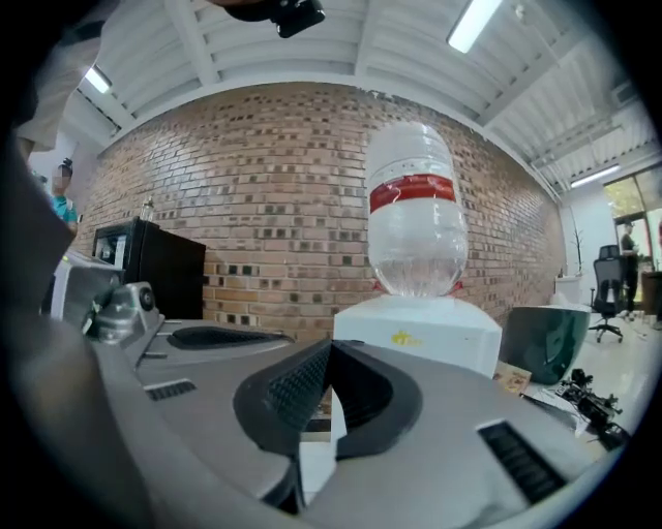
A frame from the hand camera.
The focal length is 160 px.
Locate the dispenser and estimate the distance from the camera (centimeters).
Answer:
(420, 335), 20.9 centimetres
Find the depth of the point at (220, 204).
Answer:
~68.4 centimetres
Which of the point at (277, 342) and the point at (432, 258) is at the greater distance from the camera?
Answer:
the point at (432, 258)
